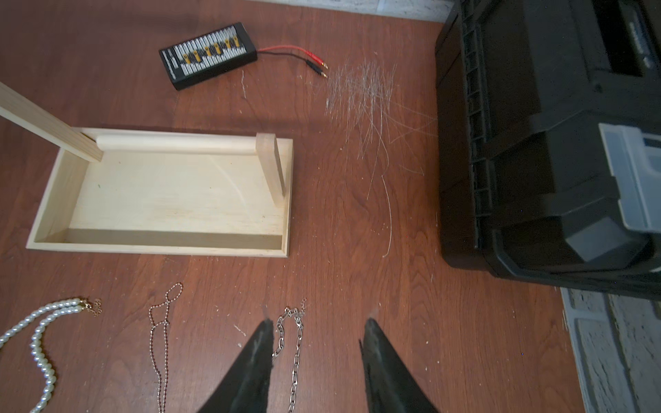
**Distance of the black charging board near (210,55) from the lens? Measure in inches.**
14.9 inches

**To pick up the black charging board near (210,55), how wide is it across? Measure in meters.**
0.070 meters

